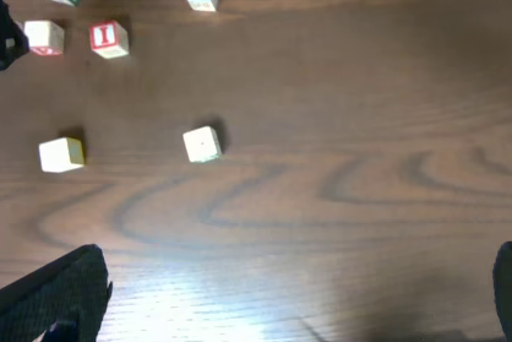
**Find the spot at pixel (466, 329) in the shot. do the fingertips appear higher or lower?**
higher

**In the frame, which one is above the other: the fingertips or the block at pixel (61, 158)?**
the block at pixel (61, 158)

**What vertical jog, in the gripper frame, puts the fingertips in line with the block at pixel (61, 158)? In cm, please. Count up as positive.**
-13

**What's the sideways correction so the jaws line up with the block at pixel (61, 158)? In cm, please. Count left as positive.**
+25

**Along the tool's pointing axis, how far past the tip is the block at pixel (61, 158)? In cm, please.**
30

